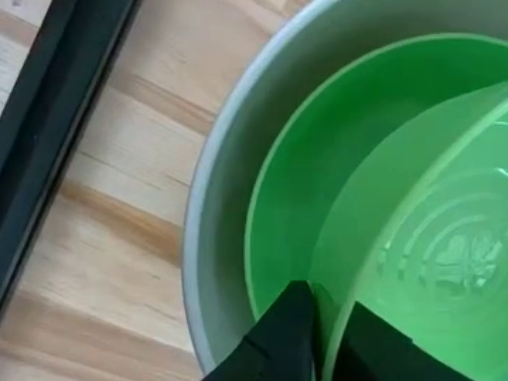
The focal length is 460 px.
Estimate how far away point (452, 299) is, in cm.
13.8
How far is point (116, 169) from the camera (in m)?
0.17
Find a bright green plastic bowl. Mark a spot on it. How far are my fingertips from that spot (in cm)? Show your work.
Where the fingertips would meet: pixel (313, 303), depth ~ 11.0 cm
Bright green plastic bowl: pixel (429, 68), depth ~ 14.3 cm
Ahead = object depth - fingertip depth = 14.3 - 11.0 = 3.3 cm
Right of the fingertips ~ 3.9 cm
Down from the fingertips ~ -6.7 cm
Straight-line distance = sqrt(ahead**2 + right**2 + down**2) = sqrt(3.3**2 + 3.9**2 + (-6.7)**2) = 8.4 cm
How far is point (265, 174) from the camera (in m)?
0.13
